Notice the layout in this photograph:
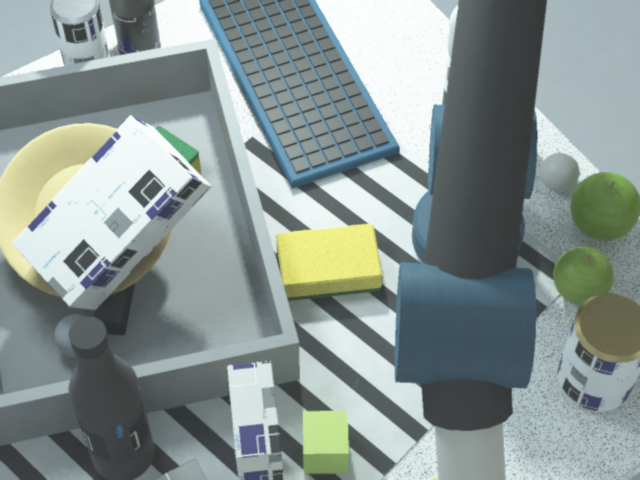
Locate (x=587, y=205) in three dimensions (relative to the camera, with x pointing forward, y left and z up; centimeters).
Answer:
(132.1, -27.7, 3.6)

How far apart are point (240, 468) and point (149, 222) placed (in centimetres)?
28.0

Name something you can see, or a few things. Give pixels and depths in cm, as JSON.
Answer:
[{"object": "keyboard", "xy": [300, 86], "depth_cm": 145.9}, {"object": "box", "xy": [111, 215], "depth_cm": 121.5}]

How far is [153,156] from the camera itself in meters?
1.212

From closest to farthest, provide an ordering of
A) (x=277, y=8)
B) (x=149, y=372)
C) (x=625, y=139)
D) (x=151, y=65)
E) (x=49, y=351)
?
(x=149, y=372)
(x=49, y=351)
(x=151, y=65)
(x=277, y=8)
(x=625, y=139)

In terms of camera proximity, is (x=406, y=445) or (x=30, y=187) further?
(x=30, y=187)

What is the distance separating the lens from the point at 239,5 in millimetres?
1531

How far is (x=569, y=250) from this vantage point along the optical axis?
1.300 metres

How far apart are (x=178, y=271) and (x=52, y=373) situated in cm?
16.8

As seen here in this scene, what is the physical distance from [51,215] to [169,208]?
0.115m

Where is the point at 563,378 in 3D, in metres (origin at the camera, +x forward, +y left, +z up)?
(1.243, -0.237, -0.135)

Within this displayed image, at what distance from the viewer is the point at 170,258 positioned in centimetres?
134.5

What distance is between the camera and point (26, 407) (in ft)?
3.870

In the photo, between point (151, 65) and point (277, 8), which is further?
point (277, 8)

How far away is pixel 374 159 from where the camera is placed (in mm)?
1416

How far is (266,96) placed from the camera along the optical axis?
145.4cm

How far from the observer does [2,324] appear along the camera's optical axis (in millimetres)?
1300

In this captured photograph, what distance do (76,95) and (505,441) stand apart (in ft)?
1.988
